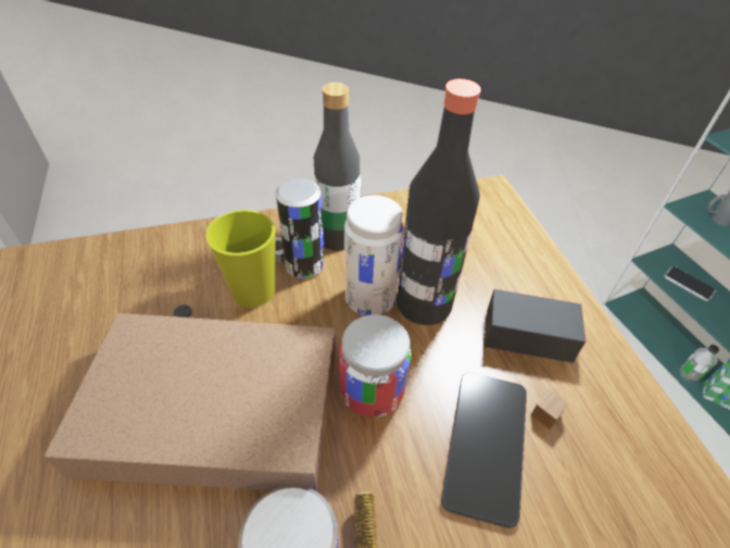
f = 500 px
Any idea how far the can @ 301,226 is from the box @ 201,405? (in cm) 23
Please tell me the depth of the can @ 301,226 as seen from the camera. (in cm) 61
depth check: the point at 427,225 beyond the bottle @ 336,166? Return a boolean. False
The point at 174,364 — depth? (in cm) 53
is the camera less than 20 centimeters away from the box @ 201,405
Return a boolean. False
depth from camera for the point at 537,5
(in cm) 248
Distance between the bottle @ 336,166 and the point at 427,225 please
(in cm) 16
